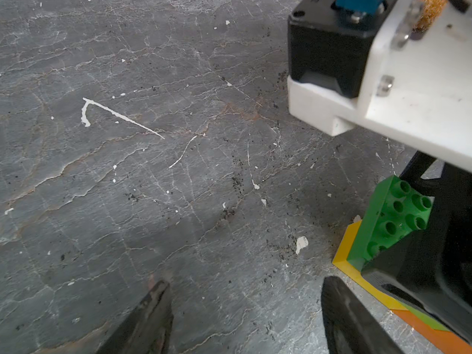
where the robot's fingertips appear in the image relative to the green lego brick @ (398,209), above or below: Below.
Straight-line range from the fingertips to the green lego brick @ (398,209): 4.8 inches.
